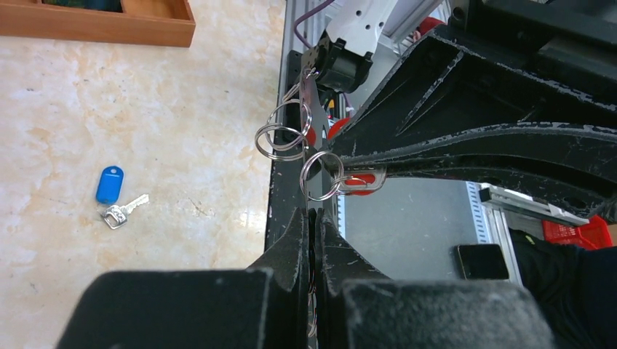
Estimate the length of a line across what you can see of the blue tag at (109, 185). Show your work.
Real span ≈ 4.6 cm
Opposite edges: (105, 203), (115, 166)
Apparent span = √((115 − 105)² + (203 − 166)²) = 38 px
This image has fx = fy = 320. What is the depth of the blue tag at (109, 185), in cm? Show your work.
Distance = focal length × real span / apparent span = 320 × 4.6 / 38 = 38.7 cm
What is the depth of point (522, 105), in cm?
13.1
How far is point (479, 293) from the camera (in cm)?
3.2
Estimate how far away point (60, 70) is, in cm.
38.3
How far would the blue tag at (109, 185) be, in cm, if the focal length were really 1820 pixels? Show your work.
Distance = focal length × real span / apparent span = 1820 × 4.6 / 38 = 220.3 cm
